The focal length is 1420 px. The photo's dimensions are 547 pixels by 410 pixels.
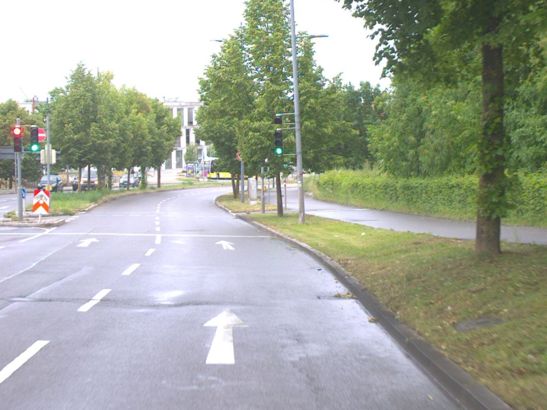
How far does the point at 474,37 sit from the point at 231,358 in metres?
5.58

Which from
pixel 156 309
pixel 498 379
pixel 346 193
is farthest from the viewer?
pixel 346 193

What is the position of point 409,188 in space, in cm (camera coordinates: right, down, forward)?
(559, -70, 5855)

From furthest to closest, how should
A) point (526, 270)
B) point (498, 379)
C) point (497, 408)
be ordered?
point (526, 270) > point (498, 379) > point (497, 408)

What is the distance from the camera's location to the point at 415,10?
16622mm

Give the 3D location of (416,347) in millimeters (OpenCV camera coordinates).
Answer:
(1280, 1268, 12756)

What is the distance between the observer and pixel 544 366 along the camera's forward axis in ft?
35.3

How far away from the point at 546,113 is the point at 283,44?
11.1m

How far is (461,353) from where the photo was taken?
38.3ft

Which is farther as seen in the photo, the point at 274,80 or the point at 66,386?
the point at 274,80

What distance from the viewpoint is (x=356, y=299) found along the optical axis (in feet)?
60.5

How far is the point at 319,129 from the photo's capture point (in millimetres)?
52657

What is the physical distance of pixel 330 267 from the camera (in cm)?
2494

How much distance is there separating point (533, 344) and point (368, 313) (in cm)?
513

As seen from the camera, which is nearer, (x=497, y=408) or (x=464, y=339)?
(x=497, y=408)

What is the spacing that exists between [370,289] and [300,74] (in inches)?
1379

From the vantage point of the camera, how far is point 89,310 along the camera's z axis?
16.3 m

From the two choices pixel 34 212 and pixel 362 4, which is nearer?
pixel 362 4

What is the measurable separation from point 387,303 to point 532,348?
16.8 ft

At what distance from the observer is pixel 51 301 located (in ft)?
56.3

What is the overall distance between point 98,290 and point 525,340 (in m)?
8.39

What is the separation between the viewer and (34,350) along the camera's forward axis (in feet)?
42.0

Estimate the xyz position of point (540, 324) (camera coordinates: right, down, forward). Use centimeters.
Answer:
(224, 100, 1198)
